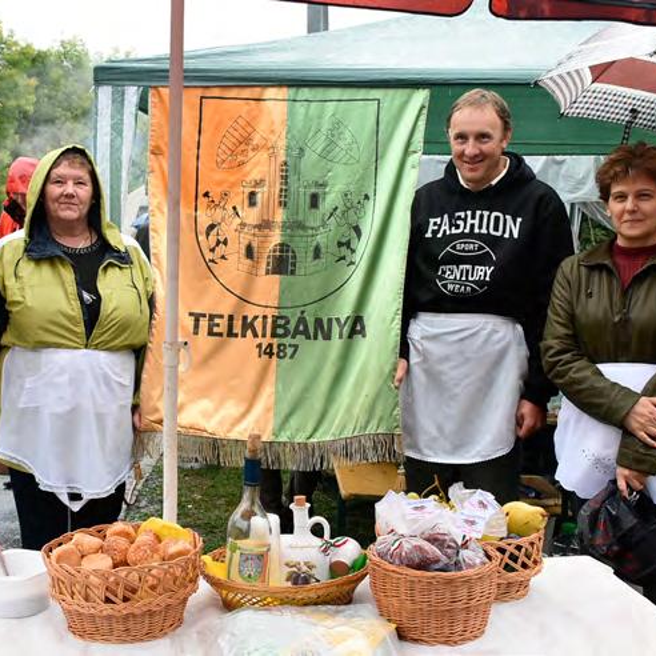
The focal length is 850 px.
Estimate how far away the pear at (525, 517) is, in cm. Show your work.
Edge pixels: (504, 516), (548, 516)
Real size ≈ 10.1 cm
Size in the image = 548 - 504 = 44 px
Depth = focal length × real size / size in the image = 850 × 10.1 / 44 = 195.1 cm
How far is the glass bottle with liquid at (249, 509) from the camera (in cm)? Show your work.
Edge pixels: (249, 437), (248, 586)
Real size ≈ 30.9 cm
Size in the image = √((249 - 248)² + (586 - 437)²) = 149 px
Depth = focal length × real size / size in the image = 850 × 30.9 / 149 = 176.3 cm
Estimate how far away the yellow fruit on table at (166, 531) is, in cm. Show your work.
Edge pixels: (140, 524), (192, 539)
Real size ≈ 11.6 cm
Size in the image = √((192 - 140)² + (539 - 524)²) = 54 px
Depth = focal length × real size / size in the image = 850 × 11.6 / 54 = 182.6 cm
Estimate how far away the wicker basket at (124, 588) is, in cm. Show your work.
Edge pixels: (44, 561), (202, 562)
Real size ≈ 30.4 cm
Size in the image = √((202 - 44)² + (562 - 561)²) = 158 px
Depth = focal length × real size / size in the image = 850 × 30.4 / 158 = 163.5 cm
